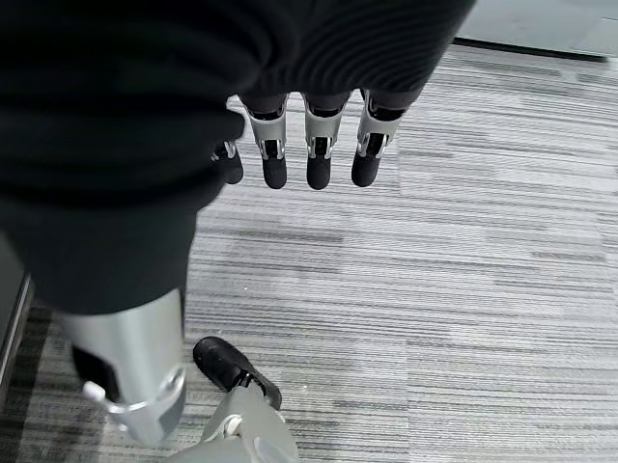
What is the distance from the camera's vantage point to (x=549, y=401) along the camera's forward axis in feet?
1.832

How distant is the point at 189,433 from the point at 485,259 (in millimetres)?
657

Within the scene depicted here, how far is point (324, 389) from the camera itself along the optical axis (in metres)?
0.556

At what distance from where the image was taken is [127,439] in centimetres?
52.6

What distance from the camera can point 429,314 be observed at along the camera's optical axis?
1.967 feet

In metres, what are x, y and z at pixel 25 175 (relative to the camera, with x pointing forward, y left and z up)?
(0.050, 0.044, 0.012)

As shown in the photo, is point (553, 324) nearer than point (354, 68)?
No

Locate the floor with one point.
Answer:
[463, 288]

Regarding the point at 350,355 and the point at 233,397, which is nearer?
the point at 233,397

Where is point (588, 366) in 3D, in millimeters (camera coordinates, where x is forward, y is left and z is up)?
(578, -565, -230)

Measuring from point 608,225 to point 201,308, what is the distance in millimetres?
892

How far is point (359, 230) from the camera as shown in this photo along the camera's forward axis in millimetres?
647

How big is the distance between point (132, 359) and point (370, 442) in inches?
22.96

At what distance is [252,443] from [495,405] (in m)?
0.565

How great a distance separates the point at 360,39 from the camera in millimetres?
66

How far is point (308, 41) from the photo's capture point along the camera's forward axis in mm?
64

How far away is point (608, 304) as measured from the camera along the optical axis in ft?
2.011

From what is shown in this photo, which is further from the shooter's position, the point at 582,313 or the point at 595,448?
the point at 582,313
